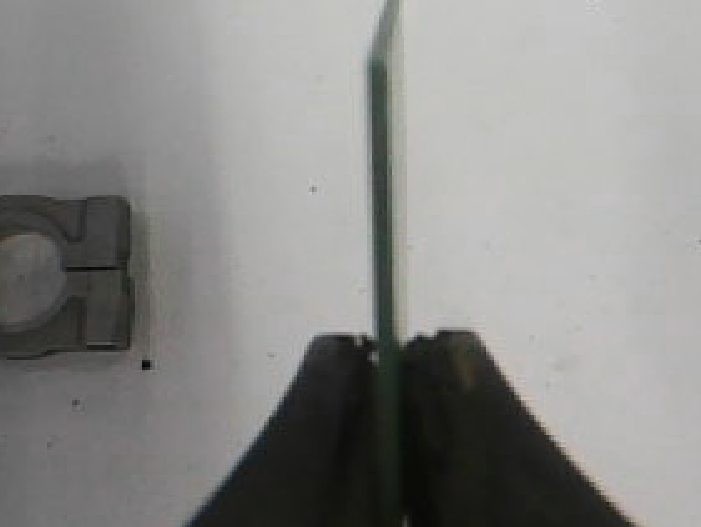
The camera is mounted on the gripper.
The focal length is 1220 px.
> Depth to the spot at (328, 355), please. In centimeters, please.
Roughly 11.8 cm.
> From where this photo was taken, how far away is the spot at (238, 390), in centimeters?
30.5 cm, roughly.
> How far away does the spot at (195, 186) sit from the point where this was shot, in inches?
It's roughly 12.5 in from the lens.
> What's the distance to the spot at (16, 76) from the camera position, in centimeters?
Close to 32.9 cm.
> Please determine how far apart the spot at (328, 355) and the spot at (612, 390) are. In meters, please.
Straight line: 0.195 m.
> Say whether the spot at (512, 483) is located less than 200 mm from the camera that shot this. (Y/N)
Y
